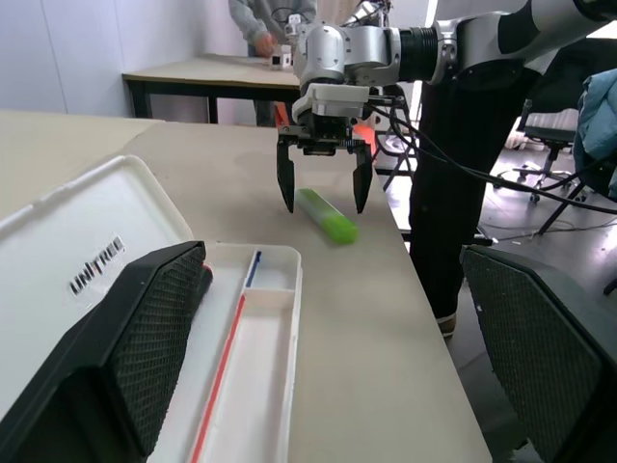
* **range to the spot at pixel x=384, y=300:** 283mm.
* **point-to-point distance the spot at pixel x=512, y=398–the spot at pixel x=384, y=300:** 208mm.
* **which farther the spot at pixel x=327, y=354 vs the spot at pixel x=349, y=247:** The spot at pixel x=349, y=247.
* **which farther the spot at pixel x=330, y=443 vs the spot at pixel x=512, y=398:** The spot at pixel x=330, y=443.
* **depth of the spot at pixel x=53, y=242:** 180mm.
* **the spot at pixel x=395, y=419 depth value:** 192mm.
